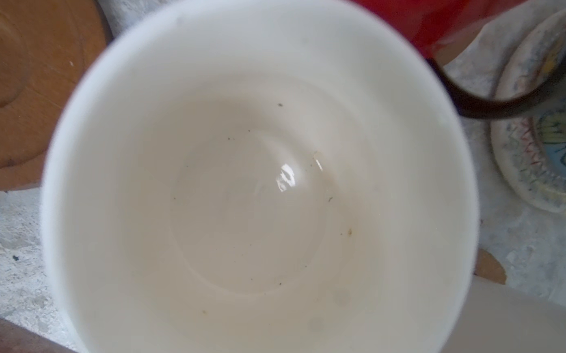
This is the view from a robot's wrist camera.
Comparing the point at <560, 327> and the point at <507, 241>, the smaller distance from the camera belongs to the point at <560, 327>.
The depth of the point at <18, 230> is 4.9 inches.
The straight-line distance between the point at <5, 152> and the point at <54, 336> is 3.5 inches.
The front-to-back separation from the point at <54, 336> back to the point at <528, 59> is 1.7 inches.
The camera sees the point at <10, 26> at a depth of 4.8 inches.
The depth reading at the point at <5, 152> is 4.6 inches.
